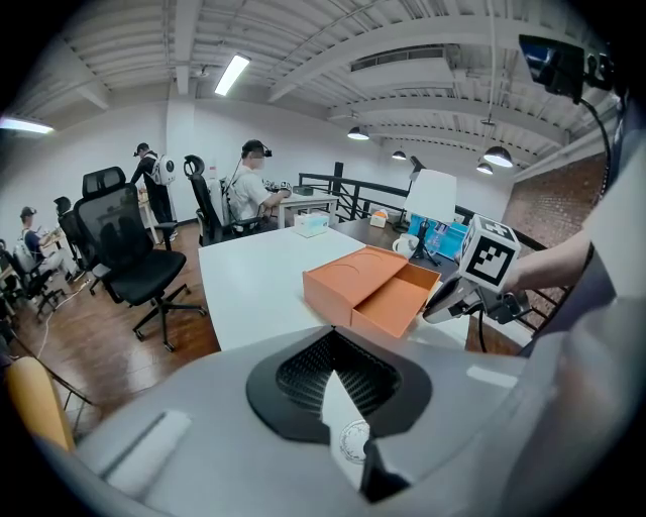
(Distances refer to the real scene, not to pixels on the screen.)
Quick check: how far is pixel column 356, row 171 from pixel column 192, row 298? Roughly is fine. Reply in plain English. Somewhere around 4670 mm.
What distance separates pixel column 356, row 171 from the camera? Roughly is fine. Reply in plain English. 4079 mm or so.
Please tell me the depth of pixel column 213, row 213 as seen from the camera. Roughly is fine. Reply in plain English. Close to 1005 mm.
What is the distance between the camera and pixel column 188, row 257? Roughly is fine. Reply in plain English. Roughly 1694 mm.
Looking at this photo, what's the depth of pixel column 306, row 177? Roughly is fine. Reply in plain English. About 2563 mm.
Which object, pixel column 192, row 298 or pixel column 325, row 221, has more distance to the camera? Reply in plain English. Farther: pixel column 192, row 298
